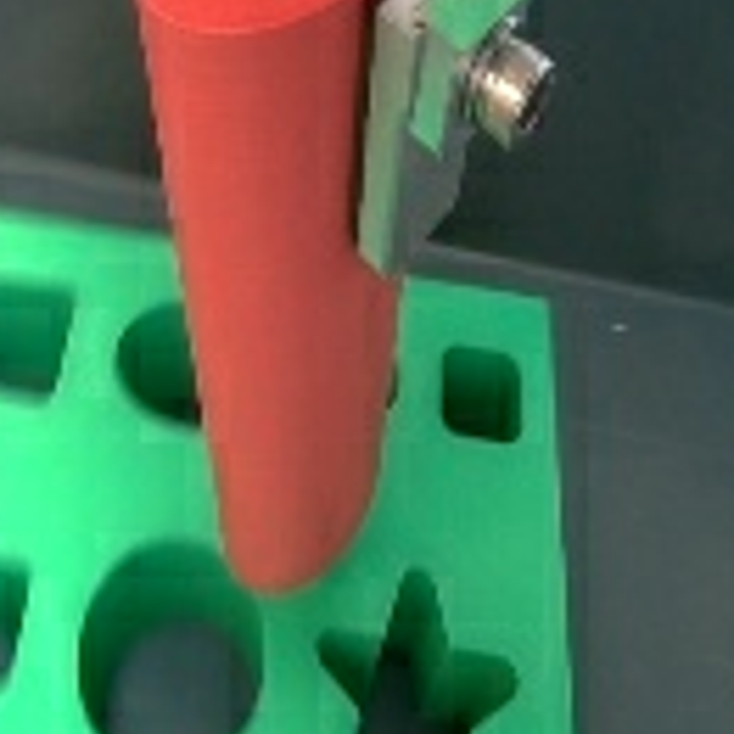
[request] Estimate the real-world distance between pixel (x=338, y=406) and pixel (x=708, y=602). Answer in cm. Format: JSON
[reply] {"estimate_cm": 21.1}
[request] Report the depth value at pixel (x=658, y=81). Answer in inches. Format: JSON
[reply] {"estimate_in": 13.1}
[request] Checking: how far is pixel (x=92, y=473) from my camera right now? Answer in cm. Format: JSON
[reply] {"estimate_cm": 26.0}
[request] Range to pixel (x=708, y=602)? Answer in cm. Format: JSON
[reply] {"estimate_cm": 32.5}
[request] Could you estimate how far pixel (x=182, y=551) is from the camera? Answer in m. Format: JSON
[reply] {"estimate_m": 0.260}
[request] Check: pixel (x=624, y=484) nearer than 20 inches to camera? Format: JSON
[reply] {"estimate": true}
